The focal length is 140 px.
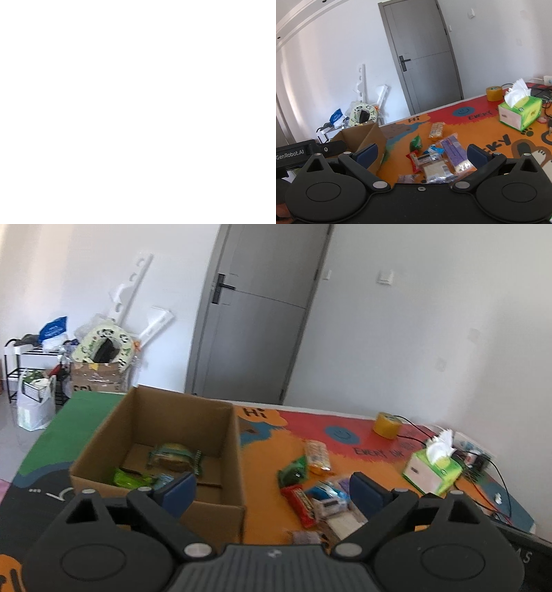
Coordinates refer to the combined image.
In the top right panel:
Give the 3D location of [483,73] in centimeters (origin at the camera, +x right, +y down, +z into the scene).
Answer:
(70.6, -39.6, 126.9)

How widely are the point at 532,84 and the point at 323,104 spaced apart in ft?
8.587

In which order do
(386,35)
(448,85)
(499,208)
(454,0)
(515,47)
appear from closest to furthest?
1. (499,208)
2. (515,47)
3. (454,0)
4. (386,35)
5. (448,85)

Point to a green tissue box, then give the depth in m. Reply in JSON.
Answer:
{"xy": [521, 112], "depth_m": 0.286}

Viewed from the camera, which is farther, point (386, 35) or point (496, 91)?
point (386, 35)

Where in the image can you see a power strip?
(551, 80)

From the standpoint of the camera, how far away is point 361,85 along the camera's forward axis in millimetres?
1871

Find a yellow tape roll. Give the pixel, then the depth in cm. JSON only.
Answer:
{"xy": [494, 93], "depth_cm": 53.2}

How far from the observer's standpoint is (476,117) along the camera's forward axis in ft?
1.543

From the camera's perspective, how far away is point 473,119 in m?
0.462

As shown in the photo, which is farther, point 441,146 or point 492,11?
point 492,11

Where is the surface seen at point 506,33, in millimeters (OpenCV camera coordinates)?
(636, -555, 701)

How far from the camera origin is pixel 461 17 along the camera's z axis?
1226 millimetres

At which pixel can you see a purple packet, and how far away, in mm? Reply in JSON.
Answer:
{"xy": [453, 152], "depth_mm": 299}

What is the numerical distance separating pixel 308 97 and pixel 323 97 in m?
0.367

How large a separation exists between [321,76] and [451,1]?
215.5cm

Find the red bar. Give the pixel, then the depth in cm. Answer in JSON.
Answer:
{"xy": [415, 161], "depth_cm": 30.9}

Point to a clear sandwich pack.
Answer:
(435, 169)

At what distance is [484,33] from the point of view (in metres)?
0.963

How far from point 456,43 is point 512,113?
164.8 centimetres

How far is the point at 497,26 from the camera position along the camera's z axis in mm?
756

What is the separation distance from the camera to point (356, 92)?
6.424 feet

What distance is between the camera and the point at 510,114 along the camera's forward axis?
32.3 cm
